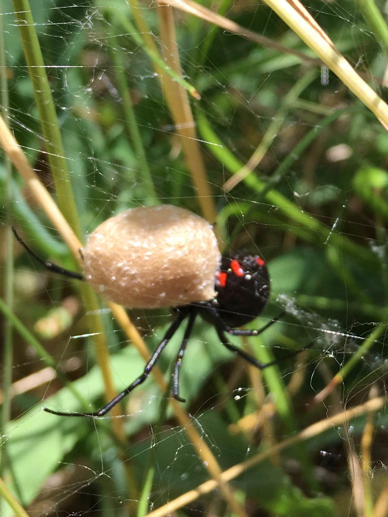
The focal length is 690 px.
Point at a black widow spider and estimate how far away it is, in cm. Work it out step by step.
Position in the image: (217, 312)
Edges: (45, 407), (269, 293)
Apparent span = √((269 - 45)² + (407 - 293)²) = 251 px
True span ≈ 2.5 cm
Distance = focal length · true span / apparent span = 690 · 2.5 / 251 = 6.9 cm
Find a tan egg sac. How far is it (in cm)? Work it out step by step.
Position in the image: (153, 257)
Edges: (84, 258), (220, 256)
Apparent span = √((220 - 84)² + (258 - 256)²) = 136 px
True span ≈ 1.2 cm
Distance = focal length · true span / apparent span = 690 · 1.2 / 136 = 6.1 cm
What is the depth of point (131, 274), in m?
0.057
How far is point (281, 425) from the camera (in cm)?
6.8
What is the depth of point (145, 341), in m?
0.067
